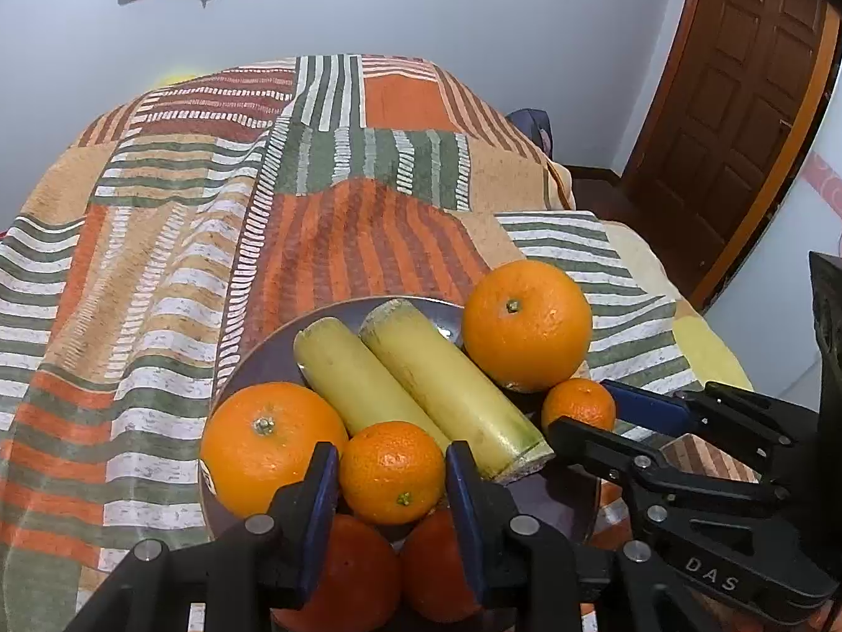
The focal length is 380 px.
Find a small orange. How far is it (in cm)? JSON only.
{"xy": [392, 469], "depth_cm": 10.6}
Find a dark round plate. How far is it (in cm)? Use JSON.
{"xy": [557, 494], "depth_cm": 16.6}
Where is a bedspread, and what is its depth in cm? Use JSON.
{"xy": [215, 208], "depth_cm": 25.0}
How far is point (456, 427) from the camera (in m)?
0.165
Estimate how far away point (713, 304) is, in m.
0.949
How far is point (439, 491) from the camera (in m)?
0.113
